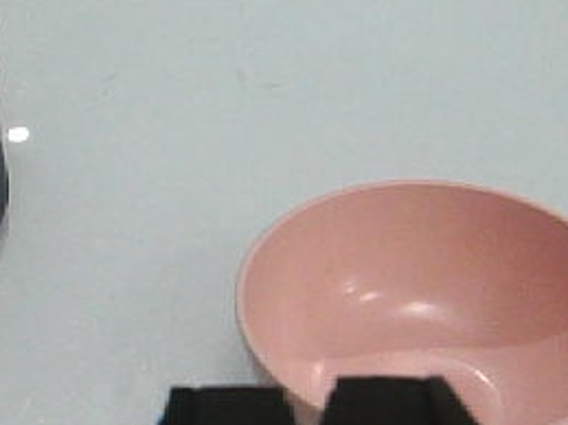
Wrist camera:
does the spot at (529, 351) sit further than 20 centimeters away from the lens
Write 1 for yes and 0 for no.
1
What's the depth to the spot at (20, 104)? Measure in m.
0.579 meters.
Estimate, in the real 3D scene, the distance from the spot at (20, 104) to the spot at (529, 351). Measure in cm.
31.5 centimeters.
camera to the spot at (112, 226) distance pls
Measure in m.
0.487 meters.
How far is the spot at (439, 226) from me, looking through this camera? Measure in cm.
41.1 centimeters.
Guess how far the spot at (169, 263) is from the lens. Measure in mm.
465 millimeters.
